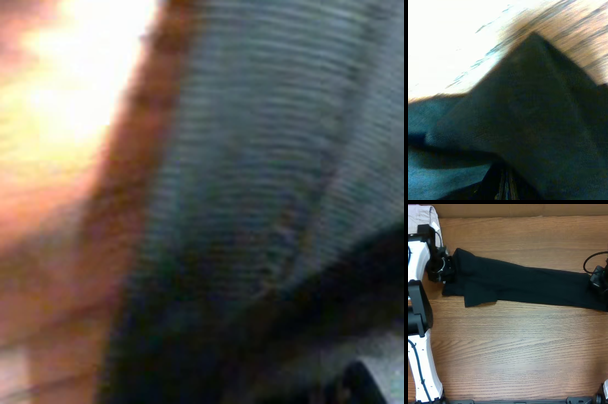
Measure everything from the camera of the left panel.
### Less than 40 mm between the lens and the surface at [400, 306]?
no

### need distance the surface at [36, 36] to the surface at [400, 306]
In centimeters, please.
About 5.7 cm apart.

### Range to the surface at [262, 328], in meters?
Close to 0.094 m.

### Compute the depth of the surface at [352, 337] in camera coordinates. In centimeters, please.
The surface at [352, 337] sits about 9.6 cm away.

